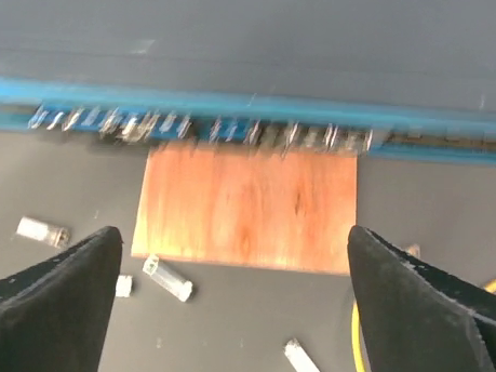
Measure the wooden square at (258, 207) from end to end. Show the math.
True span ≈ 22.1 cm
Edges: (141, 197), (355, 216)
Span in pixels = √((355 − 141)² + (216 − 197)²) = 215 px
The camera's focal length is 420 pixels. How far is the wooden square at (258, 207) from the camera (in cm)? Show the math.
Depth = focal length × true span ÷ span in pixels = 420 × 22.1 ÷ 215 = 43.2 cm
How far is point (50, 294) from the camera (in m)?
0.092
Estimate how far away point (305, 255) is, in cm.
41.7
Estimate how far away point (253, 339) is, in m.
0.405
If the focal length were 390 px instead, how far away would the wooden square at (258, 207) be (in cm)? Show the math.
Depth = focal length × true span ÷ span in pixels = 390 × 22.1 ÷ 215 = 40.1 cm
